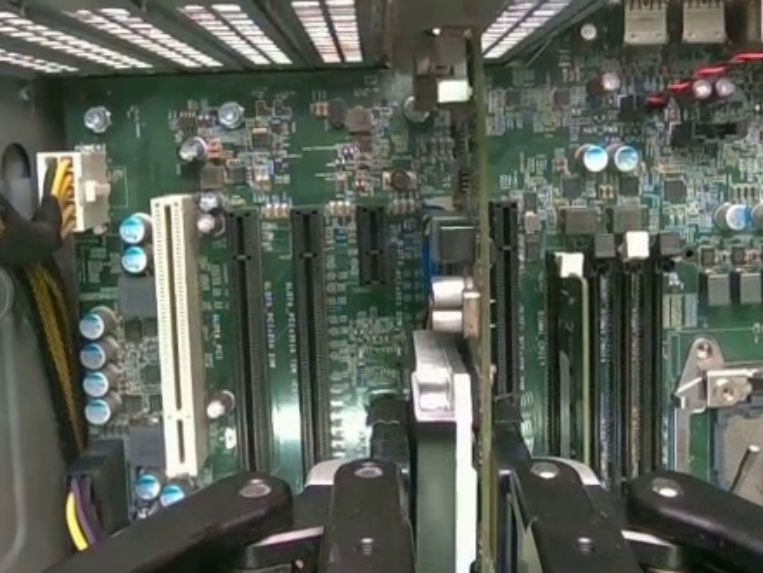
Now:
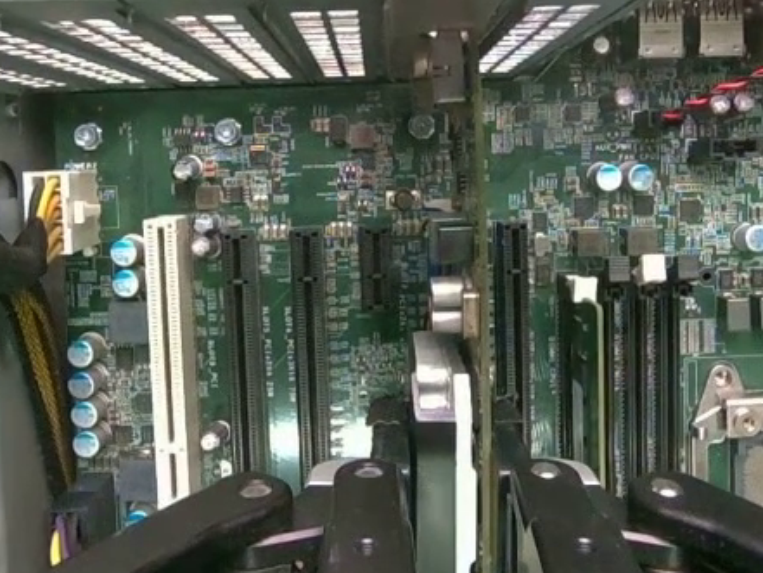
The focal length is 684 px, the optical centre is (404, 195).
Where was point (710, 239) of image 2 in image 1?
[692, 218]
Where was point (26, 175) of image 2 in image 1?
[40, 156]
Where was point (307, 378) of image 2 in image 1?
[307, 350]
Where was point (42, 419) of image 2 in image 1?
[56, 389]
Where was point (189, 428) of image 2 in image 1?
[195, 396]
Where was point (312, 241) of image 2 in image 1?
[312, 219]
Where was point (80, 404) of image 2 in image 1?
[91, 374]
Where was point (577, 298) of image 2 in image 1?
[564, 273]
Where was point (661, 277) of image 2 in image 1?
[644, 254]
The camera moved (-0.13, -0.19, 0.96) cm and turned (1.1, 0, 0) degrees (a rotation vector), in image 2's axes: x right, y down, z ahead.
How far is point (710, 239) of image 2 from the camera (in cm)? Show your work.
In image 1: (692, 218)
Lens distortion: small
Without the rotation = (692, 218) rotated by (-1.1, 0, 0) degrees = (692, 231)
Shift in x = 692 − 710 = -18 px
Pixels from centre = 692 − 404 = 288 px
Depth = (focal length × move right − pixels from centre × move ahead) ÷ shift = (684 × (-0.13) − 288 × 0.96) ÷ (-18) = (-88.92 − 276.48) ÷ (-18) = -365.4 ÷ (-18) = 20.3 cm
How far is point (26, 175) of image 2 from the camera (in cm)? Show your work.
In image 1: (40, 156)
Lens distortion: small
Without the rotation = (40, 156) rotated by (-1.1, 0, 0) degrees = (40, 169)
Shift in x = 40 − 26 = 14 px
Pixels from centre = 40 − 404 = -364 px
Depth = (focal length × move right − pixels from centre × move ahead) ÷ shift = (684 × (-0.13) − (-364) × 0.96) ÷ 14 = (-88.92 − (-349.44)) ÷ 14 = 260.52 ÷ 14 = 18.6 cm
